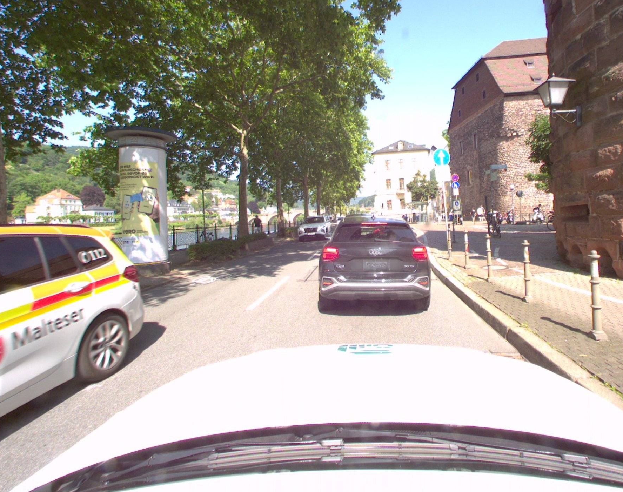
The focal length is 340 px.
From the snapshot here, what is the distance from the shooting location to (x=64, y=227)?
3.81 meters

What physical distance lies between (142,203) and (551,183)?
11027 mm

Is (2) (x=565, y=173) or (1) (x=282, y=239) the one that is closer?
(2) (x=565, y=173)

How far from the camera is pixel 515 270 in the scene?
6734 mm

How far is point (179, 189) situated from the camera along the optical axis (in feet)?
69.1

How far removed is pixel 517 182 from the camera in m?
34.9

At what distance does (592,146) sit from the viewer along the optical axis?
5455 mm

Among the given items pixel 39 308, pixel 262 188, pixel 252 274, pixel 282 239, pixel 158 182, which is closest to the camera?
pixel 39 308

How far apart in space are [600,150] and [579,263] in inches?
97.1

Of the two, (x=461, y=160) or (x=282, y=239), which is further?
(x=461, y=160)

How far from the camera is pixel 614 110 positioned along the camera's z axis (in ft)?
16.2

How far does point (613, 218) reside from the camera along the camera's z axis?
17.0 feet

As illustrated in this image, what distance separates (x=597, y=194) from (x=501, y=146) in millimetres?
36373

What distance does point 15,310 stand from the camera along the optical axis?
3013 mm

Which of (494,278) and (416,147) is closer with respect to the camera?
(494,278)

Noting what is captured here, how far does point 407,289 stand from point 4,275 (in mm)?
4337

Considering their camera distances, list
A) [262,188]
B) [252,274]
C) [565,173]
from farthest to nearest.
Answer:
1. [262,188]
2. [252,274]
3. [565,173]

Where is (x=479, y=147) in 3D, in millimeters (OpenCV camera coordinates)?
(22156, -12754, 41273)

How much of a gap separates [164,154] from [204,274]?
3977mm

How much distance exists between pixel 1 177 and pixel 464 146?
4941 centimetres

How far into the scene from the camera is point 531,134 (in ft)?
57.1

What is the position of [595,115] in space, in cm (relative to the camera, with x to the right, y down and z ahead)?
(514, -232, 531)

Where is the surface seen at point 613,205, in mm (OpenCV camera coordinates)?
(5176, -660, 5109)
